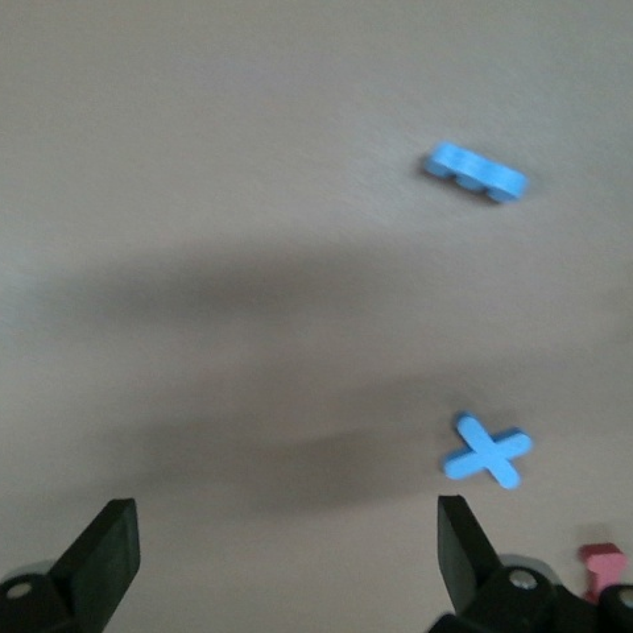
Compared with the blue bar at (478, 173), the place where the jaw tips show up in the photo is lower.
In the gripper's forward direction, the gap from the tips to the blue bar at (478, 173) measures 3 cm.
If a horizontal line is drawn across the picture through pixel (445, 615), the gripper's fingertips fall above it.
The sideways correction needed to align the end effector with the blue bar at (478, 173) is 7 cm right.
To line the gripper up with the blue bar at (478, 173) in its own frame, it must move 11 cm up.
